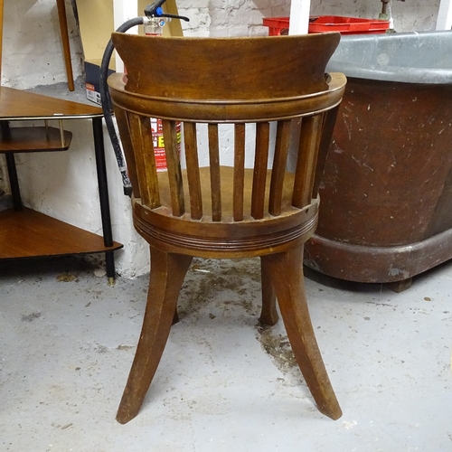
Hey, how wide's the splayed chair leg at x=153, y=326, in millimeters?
I'd say 61 mm.
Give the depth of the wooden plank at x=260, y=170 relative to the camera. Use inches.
Approximately 62.9 in.
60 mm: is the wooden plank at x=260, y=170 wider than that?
No
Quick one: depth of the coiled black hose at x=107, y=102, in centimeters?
That's 193.7 cm.
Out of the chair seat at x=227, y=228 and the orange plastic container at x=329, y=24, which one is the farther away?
The more distant is the orange plastic container.
